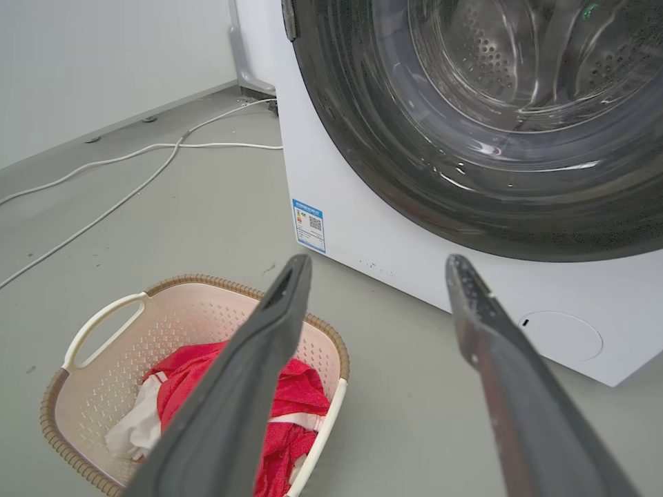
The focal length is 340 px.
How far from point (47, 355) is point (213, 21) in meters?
1.12

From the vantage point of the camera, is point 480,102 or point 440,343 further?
point 440,343

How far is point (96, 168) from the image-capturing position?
1060mm

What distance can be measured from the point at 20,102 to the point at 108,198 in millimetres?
300

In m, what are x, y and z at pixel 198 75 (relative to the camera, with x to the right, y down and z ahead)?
(-0.464, -0.606, 1.228)

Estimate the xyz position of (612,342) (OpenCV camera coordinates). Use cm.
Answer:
(40.8, 13.8, 44.4)

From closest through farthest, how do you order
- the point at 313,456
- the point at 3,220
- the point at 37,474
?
the point at 313,456 → the point at 37,474 → the point at 3,220

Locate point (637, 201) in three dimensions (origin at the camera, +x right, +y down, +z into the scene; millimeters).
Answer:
(288, -44, 283)

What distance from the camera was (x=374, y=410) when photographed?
0.53 m

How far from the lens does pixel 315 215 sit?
64.6 cm

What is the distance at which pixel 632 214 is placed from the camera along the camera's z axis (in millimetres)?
289

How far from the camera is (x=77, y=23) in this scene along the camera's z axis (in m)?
0.90

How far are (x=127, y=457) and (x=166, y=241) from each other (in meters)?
0.48

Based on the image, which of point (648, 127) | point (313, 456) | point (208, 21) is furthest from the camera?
point (208, 21)

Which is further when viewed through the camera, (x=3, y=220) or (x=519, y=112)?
(x=3, y=220)

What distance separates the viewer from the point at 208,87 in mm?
1279

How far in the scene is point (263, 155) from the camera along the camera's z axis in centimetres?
110.3

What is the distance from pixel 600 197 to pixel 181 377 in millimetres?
550

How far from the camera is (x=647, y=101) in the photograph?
26.1cm

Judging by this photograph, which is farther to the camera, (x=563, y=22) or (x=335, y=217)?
(x=335, y=217)

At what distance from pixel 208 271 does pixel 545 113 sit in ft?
2.17

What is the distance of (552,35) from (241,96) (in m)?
1.36

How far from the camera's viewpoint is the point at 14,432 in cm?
52.5
